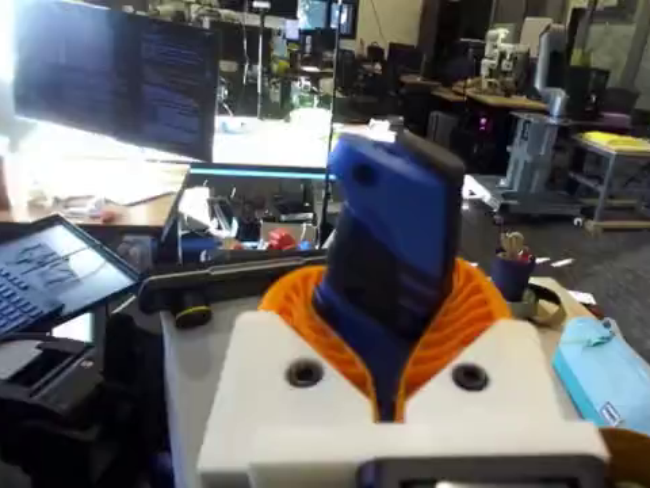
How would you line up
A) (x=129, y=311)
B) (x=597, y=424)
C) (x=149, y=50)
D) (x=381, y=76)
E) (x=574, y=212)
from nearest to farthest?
(x=129, y=311)
(x=597, y=424)
(x=149, y=50)
(x=574, y=212)
(x=381, y=76)

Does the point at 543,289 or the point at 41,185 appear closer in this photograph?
the point at 543,289

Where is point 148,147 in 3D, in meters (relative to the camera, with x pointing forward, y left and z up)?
(1.455, 0.497, 0.276)

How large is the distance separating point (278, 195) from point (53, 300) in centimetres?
224.0

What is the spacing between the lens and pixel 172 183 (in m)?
1.73

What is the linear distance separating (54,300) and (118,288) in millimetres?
88

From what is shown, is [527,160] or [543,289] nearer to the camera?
[543,289]

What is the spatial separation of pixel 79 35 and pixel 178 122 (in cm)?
35.1

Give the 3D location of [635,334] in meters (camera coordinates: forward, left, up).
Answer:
(2.495, -1.650, -0.481)

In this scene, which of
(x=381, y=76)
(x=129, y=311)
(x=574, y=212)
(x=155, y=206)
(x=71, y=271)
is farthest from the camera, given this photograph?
(x=381, y=76)

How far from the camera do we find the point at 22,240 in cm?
94.8

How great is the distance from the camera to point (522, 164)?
4202mm

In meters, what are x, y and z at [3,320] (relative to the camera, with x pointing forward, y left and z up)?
(0.728, 0.440, -0.105)

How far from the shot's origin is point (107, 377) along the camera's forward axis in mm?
324

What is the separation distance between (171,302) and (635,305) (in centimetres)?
316.6

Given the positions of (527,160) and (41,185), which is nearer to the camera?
(41,185)

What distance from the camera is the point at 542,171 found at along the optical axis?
164.17 inches

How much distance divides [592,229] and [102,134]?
11.913 feet

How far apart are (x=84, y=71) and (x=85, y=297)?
0.91m

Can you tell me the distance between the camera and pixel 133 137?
4.787 ft

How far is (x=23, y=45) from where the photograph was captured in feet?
4.82

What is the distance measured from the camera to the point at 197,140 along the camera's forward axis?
55.50 inches

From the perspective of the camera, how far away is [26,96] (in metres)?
1.52
